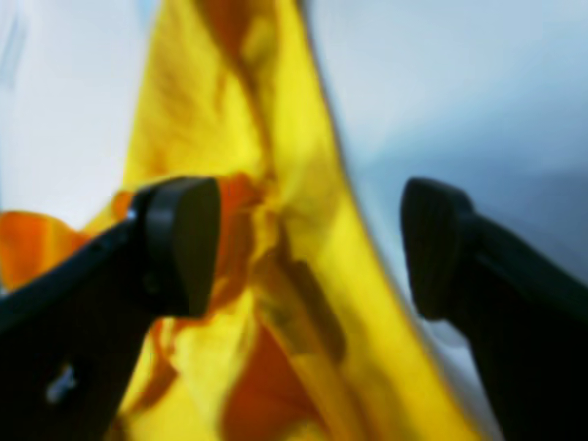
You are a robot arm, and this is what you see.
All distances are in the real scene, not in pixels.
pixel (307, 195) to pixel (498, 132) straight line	7.7cm
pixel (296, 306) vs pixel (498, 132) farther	pixel (296, 306)
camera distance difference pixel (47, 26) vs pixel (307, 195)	22.6cm
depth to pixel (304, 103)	15.1cm
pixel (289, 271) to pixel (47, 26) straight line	42.2cm
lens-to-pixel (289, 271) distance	14.9cm
